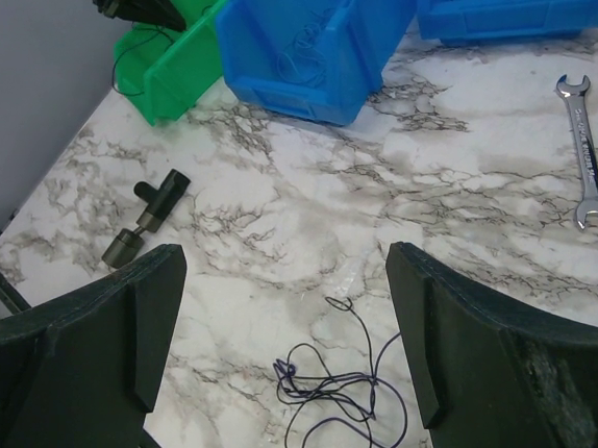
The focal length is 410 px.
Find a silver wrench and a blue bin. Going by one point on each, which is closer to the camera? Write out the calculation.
Silver wrench: pixel (596, 202), depth ≈ 30.2 cm
Blue bin: pixel (316, 20), depth ≈ 51.7 cm
Compare the depths: 30.2 < 51.7
Closer to the camera: silver wrench
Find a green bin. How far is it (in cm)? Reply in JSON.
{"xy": [164, 77], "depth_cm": 49.9}
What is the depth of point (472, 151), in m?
0.363
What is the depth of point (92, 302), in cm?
8.9
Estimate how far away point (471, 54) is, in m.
0.410
